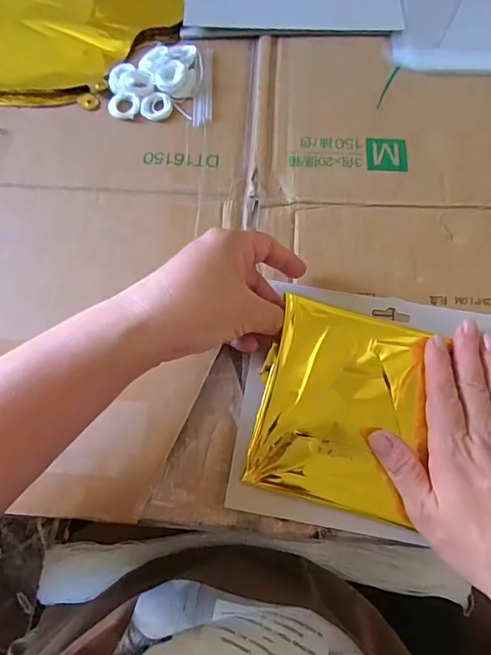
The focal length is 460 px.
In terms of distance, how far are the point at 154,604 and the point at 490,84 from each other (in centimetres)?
50.9

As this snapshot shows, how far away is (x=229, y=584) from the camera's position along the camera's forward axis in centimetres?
41.5

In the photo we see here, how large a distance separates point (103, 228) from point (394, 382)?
251 mm

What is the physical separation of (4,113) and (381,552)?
0.552 metres

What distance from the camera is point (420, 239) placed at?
36.0cm

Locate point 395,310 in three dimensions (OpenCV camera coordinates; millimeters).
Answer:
(111, -13, 344)

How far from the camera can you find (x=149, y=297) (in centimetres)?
24.7

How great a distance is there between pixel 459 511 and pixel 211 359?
7.19 inches

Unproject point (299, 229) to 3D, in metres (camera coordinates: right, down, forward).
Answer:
(0.043, -0.077, 0.366)

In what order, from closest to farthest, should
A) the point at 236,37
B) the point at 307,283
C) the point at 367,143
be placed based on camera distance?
the point at 307,283 → the point at 367,143 → the point at 236,37

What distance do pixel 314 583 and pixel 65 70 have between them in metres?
0.522

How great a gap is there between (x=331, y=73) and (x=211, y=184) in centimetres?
15.8

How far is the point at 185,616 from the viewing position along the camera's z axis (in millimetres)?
341

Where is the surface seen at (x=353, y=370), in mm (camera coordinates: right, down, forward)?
(74, 30, 320)

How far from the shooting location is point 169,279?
0.255 m

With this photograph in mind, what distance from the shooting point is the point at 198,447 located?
0.320m

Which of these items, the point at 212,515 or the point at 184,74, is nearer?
the point at 212,515

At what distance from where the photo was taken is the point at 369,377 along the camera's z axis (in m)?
0.319

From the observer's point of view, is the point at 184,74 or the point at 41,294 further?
the point at 184,74

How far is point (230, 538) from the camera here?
46.0 centimetres

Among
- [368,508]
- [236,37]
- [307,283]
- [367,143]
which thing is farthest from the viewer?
[236,37]

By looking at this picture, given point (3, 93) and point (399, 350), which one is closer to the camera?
point (399, 350)

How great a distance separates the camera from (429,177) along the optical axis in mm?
376
